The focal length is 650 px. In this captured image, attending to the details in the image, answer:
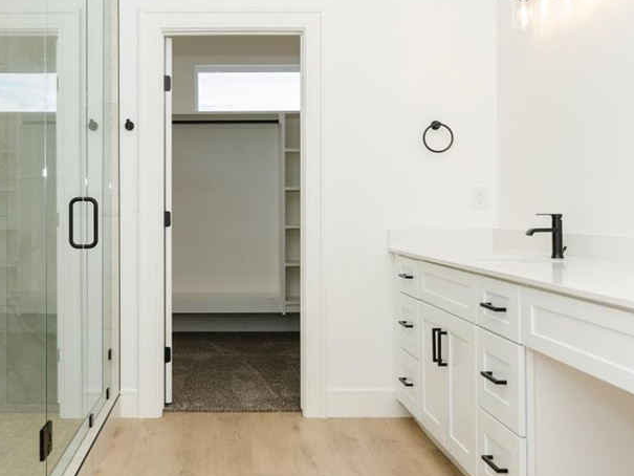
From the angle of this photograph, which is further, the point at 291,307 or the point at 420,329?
the point at 291,307

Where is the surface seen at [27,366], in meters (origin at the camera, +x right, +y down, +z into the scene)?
(-0.82, 0.36, 1.76)

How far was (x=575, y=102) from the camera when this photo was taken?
9.16 ft

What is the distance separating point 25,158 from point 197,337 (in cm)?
395

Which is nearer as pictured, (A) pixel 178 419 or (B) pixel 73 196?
(B) pixel 73 196

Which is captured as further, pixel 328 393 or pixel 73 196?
pixel 328 393

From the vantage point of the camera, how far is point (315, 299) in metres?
3.40

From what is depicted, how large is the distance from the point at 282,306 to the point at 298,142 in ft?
5.01

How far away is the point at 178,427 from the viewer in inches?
124

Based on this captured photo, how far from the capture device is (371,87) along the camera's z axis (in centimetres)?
343

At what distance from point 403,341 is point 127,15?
85.6 inches

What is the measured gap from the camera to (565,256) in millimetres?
2856

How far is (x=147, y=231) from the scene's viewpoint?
3286mm

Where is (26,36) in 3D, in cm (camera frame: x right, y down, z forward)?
(-81, -56, 174)

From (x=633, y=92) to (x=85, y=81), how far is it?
2013mm

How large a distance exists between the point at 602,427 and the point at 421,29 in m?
2.23

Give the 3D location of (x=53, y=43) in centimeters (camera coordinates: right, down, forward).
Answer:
(-85, -63, 203)

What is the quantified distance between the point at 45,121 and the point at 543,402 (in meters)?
1.71

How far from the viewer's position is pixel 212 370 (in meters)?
4.26

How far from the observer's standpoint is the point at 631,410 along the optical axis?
1.95m

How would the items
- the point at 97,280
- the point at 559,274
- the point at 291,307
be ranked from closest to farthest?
the point at 559,274, the point at 97,280, the point at 291,307

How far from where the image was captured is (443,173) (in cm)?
349

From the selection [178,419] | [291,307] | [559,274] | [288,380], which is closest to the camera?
[559,274]
